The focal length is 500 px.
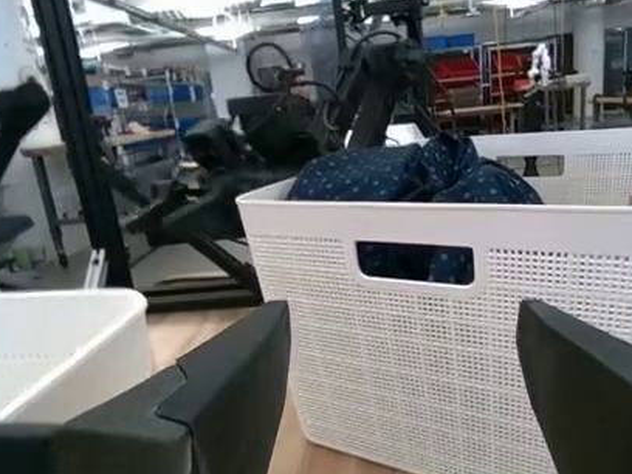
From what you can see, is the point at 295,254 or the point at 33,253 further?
the point at 33,253

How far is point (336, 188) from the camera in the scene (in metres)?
0.40

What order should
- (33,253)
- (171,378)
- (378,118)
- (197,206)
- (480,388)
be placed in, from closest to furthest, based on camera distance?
1. (171,378)
2. (480,388)
3. (197,206)
4. (378,118)
5. (33,253)

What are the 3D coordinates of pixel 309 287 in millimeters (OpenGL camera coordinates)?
(-4, -37, -368)

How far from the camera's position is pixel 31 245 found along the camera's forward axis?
404.4 centimetres

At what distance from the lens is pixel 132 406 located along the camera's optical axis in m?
0.07

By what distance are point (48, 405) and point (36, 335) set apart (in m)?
0.09

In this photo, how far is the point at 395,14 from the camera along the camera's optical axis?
1314mm

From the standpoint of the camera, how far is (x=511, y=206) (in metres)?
0.27

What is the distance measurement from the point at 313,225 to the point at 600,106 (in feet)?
18.59

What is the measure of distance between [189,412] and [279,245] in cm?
30.6

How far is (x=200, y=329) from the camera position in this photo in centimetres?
71.4

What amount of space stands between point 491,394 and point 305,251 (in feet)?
0.52

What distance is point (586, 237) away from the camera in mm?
252

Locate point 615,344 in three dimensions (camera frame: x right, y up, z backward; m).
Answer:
(0.049, -0.017, -0.077)

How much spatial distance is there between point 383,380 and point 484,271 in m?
0.12

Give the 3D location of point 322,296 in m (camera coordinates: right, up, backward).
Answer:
(0.006, -0.043, -0.364)

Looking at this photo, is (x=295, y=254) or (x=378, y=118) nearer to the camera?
(x=295, y=254)

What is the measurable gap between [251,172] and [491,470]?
368mm

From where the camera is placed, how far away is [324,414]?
41.3cm

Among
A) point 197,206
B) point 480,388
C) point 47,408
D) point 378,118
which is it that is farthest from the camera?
point 378,118

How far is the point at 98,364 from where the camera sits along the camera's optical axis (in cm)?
16.3

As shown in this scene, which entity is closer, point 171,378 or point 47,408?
point 171,378
